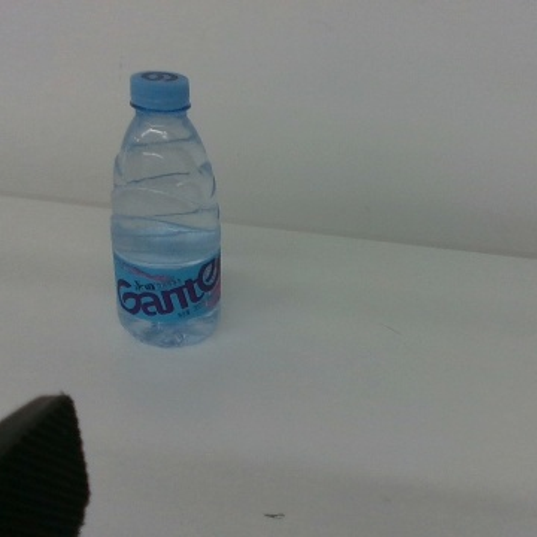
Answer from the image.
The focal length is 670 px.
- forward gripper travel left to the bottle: 270 mm
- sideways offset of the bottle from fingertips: 96 mm left
